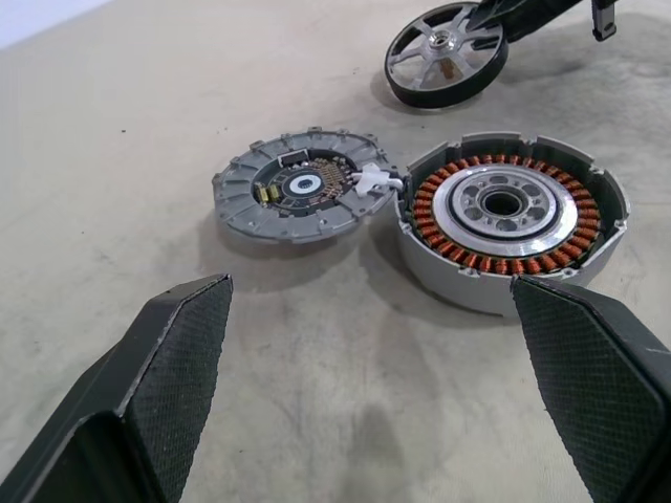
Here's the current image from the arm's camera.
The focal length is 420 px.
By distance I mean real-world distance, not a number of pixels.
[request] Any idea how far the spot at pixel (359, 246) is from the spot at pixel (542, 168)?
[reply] approx. 9.7 cm
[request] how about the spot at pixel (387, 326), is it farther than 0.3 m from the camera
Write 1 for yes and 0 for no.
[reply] 0
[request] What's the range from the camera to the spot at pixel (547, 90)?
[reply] approx. 28.5 cm
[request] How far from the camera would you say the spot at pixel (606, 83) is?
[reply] approx. 28.0 cm
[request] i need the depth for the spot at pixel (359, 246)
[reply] approx. 21.4 cm
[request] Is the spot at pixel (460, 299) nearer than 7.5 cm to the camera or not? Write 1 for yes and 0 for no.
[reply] 0
